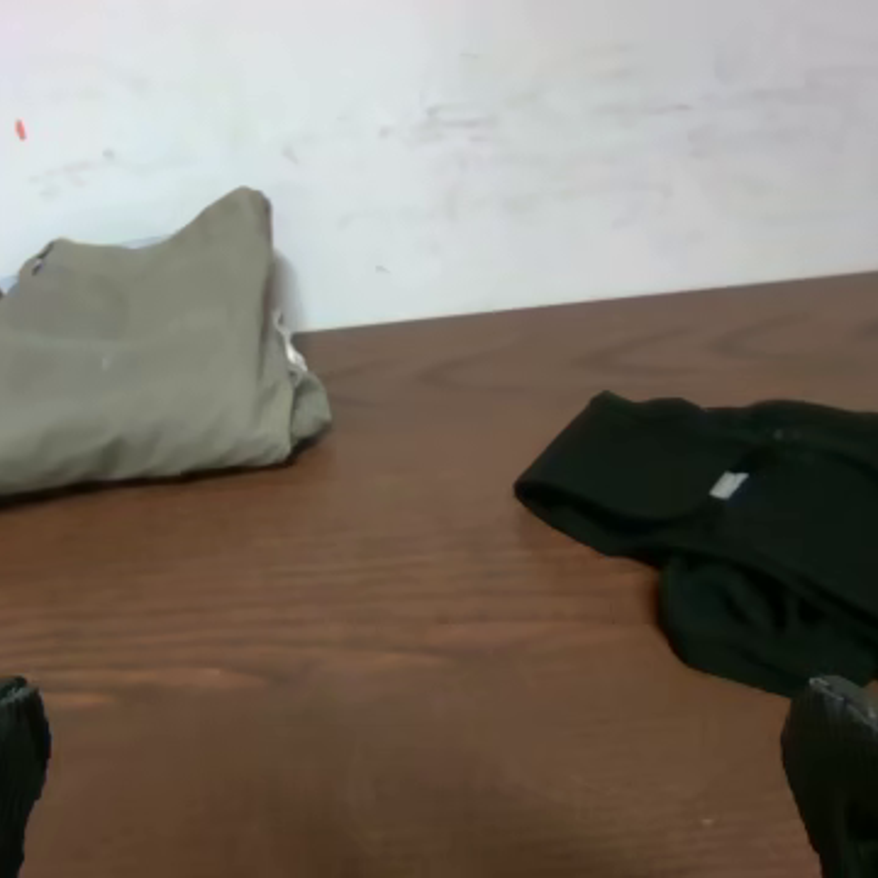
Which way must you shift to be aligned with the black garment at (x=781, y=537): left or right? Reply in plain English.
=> Right, as far as I can tell.
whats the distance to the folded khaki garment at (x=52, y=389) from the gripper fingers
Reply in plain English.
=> The gap is 38.9 centimeters.
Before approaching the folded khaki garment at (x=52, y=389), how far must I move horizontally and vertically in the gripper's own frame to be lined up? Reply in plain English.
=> The gripper should go 19.8 centimeters left and 9.0 centimeters down.
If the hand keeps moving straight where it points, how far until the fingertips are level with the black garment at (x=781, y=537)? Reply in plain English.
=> I'd say 20.1 centimeters.
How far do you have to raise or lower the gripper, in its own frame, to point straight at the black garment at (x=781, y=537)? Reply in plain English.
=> The up/down offset of the black garment at (x=781, y=537) from the tool axis, in the gripper's own frame, is 10.5 centimeters down.
